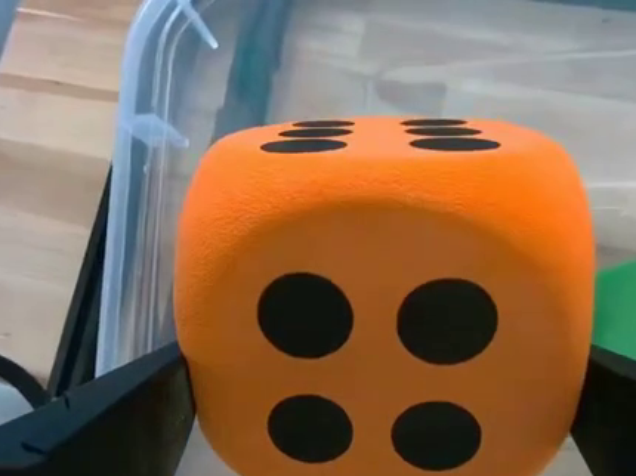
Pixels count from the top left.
fingertips → the die @ (385, 250) (mm) = 37
